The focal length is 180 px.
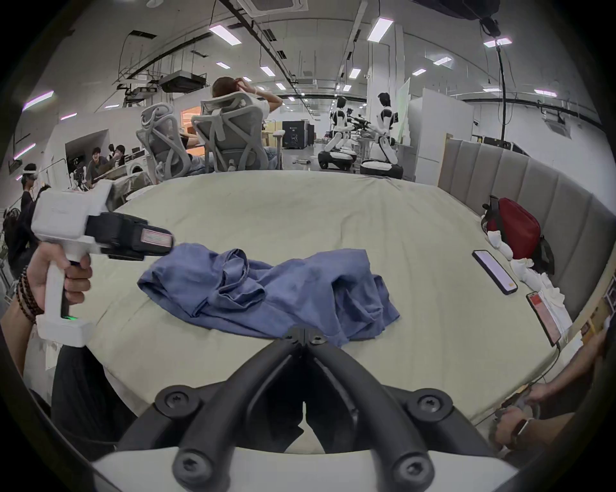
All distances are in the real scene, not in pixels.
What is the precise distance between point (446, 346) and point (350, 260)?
19.0cm

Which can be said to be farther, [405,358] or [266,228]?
[266,228]

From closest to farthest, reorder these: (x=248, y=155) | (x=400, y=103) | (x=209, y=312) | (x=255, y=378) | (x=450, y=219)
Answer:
1. (x=255, y=378)
2. (x=209, y=312)
3. (x=450, y=219)
4. (x=248, y=155)
5. (x=400, y=103)

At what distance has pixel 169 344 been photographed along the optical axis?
0.175 m

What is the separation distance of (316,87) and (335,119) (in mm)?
5037

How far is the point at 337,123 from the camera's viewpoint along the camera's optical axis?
115.87 inches

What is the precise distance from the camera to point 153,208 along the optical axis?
23.00 inches

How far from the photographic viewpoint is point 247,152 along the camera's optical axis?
1.129m

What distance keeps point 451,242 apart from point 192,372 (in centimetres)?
61.5

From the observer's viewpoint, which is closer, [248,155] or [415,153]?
[248,155]

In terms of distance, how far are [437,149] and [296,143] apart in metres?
5.571

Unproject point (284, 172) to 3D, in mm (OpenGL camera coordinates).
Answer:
(-136, 420, -985)

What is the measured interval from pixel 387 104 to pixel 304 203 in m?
2.854

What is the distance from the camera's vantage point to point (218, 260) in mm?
256

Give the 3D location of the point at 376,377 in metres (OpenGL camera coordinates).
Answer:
(0.078, -0.148, -0.162)

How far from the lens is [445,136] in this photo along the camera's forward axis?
2.599ft

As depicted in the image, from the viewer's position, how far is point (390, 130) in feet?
8.476

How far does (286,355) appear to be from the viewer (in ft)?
0.252

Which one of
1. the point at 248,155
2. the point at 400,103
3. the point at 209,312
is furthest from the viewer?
the point at 400,103

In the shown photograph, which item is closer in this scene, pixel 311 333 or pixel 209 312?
pixel 311 333

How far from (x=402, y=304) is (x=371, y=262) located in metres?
0.108

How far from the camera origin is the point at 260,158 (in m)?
1.211

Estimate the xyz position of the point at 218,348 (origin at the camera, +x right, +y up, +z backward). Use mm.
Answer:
(-111, -127, -186)
